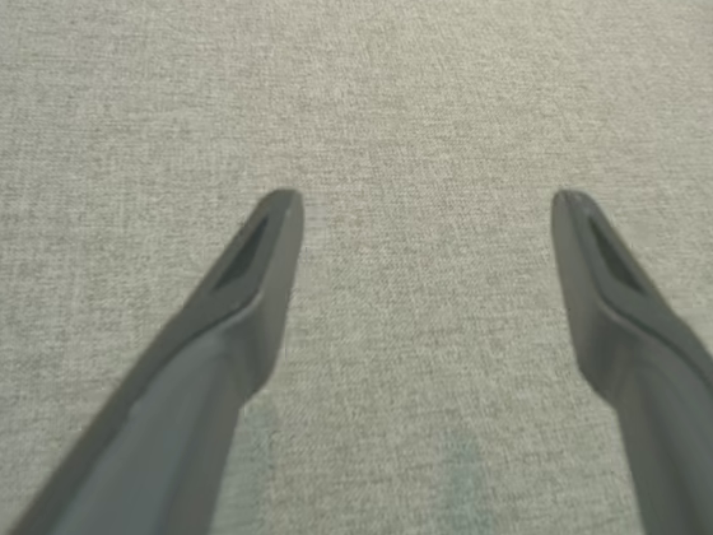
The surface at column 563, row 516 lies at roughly 5.8 inches from the camera.
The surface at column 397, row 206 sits 7.2 inches from the camera.
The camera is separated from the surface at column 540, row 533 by 5.8 inches.
